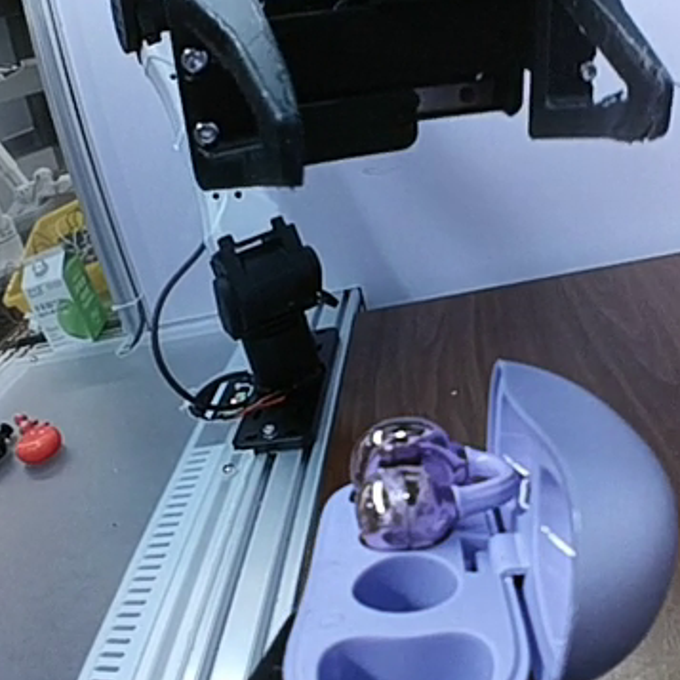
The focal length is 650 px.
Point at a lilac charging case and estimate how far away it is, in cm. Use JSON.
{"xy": [416, 648], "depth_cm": 7.0}
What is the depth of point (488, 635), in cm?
6.9
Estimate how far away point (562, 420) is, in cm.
8.5
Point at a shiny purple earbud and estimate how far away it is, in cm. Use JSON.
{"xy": [420, 480], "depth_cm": 8.7}
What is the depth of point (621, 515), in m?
0.07
